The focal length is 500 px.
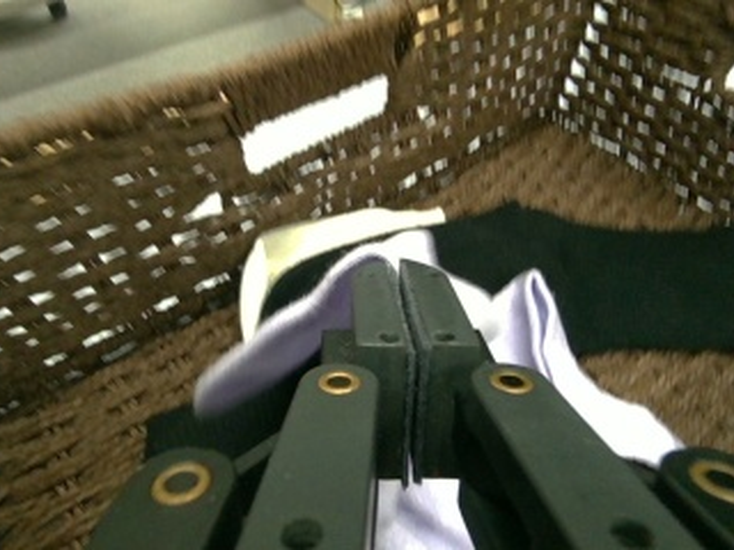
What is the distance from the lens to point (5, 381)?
0.191 meters

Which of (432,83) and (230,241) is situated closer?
(230,241)

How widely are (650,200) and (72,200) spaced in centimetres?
30.0

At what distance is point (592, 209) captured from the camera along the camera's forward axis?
29.3cm

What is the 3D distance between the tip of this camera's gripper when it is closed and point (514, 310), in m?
0.109

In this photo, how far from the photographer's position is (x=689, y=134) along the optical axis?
0.918ft

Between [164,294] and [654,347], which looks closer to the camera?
[164,294]

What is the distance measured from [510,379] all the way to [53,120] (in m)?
0.148

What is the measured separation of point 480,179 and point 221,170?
0.166 metres

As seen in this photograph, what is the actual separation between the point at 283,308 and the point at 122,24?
1.638 metres

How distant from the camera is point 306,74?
0.190 m

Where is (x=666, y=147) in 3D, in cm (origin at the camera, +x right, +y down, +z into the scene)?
(17.1, -7.3, 29.3)

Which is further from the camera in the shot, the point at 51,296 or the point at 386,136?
the point at 386,136

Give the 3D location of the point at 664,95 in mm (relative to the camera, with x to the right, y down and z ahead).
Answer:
(163, -99, 279)

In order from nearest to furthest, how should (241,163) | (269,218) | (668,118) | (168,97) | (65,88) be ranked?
(168,97) → (241,163) → (269,218) → (668,118) → (65,88)

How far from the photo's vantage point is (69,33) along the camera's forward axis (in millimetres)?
1419

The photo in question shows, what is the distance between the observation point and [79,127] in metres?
0.148

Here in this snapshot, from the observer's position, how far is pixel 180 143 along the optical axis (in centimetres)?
17.4

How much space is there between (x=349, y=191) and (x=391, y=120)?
0.039m

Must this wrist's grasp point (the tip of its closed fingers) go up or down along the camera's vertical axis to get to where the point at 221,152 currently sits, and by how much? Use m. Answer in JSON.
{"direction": "up", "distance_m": 0.053}

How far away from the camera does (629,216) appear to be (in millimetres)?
291

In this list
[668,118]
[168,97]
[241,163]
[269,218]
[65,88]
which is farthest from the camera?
[65,88]

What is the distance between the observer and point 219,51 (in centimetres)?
141.8

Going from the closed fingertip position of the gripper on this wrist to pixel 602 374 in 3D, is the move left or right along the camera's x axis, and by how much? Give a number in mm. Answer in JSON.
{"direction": "right", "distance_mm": 102}

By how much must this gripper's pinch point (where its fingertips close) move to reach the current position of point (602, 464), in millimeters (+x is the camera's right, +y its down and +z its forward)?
(22, 15, -55)

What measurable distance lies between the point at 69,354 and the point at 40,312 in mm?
31

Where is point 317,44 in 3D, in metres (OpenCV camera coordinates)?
(-0.019, -0.087, 0.186)
